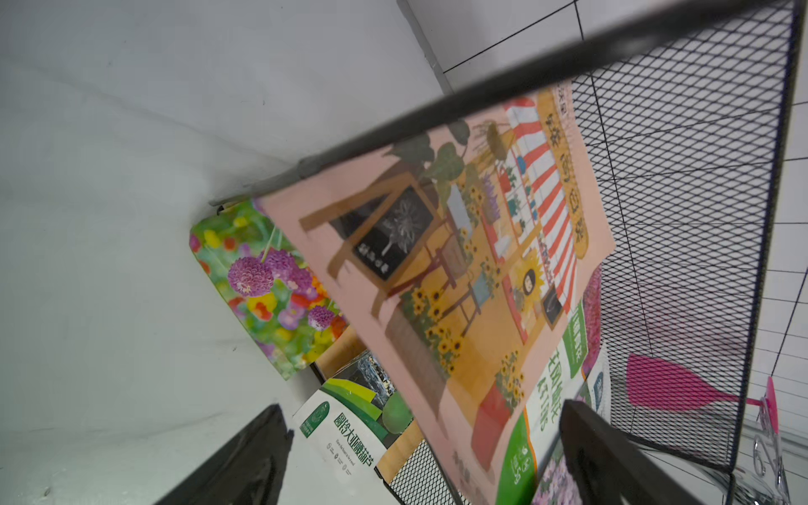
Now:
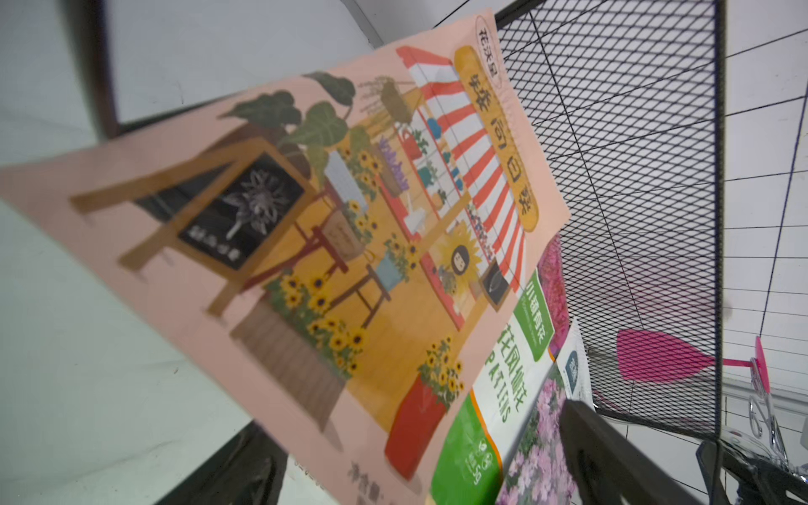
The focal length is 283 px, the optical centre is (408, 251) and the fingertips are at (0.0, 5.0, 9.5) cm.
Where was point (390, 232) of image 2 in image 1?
[484, 255]
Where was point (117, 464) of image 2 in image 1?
[178, 428]
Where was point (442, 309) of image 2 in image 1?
[513, 325]
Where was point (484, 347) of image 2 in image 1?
[540, 362]
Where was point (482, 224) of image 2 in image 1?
[547, 251]
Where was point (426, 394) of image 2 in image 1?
[498, 398]
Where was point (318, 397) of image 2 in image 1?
[432, 391]
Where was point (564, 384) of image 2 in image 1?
[591, 402]
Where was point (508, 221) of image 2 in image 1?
[566, 248]
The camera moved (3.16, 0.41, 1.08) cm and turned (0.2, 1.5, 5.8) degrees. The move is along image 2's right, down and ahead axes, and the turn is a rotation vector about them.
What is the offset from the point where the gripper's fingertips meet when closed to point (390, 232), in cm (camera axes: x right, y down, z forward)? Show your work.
In image 1: (484, 255)
Lens distortion: small
With the camera's turn undone = (484, 255) rotated by (-0.2, -1.5, -5.8) degrees = (476, 249)
Shift in x = 476 - 390 = 86 px
Pixels from centre = 476 - 408 = 68 px
Depth = (focal length × move right - pixels from centre × move ahead) / shift = (283 × 3.16 - 68 × 1.08) / 86 = (894.28 - 73.44) / 86 = 820.84 / 86 = 9.5 cm
Right of the camera = (x - centre x) × depth / focal length = (390 - 408) × 9.5 / 283 = -0.6 cm
Down from the camera = (y - centre y) × depth / focal length = (232 - 251) × 9.5 / 283 = -0.6 cm
From the fingertips = (right, down, depth) - fingertips = (-0.6, -0.6, 9.5) - (0.0, 5.0, 9.5) = (-0.6, -5.6, 0.0) cm
Between the fingers? no
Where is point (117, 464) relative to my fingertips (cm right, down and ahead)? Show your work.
In image 1: (178, 428)
Lens distortion: small
With the camera's turn undone = (178, 428) rotated by (-0.2, -1.5, -5.8) degrees = (185, 456)
Shift in x = 185 - 117 = 68 px
Pixels from centre = 185 - 408 = -223 px
Depth = (focal length × move right - pixels from centre × move ahead) / shift = (283 × 3.16 - (-223) × 1.08) / 68 = (894.28 - (-240.84)) / 68 = 1135.12 / 68 = 16.7 cm
Right of the camera ≈ -17.3 cm
Down from the camera ≈ 11.8 cm
From the fingertips = (right, down, depth) - fingertips = (-17.3, 11.8, 16.7) - (0.0, 5.0, 9.5) = (-17.3, 6.8, 7.2) cm
Between the fingers? no
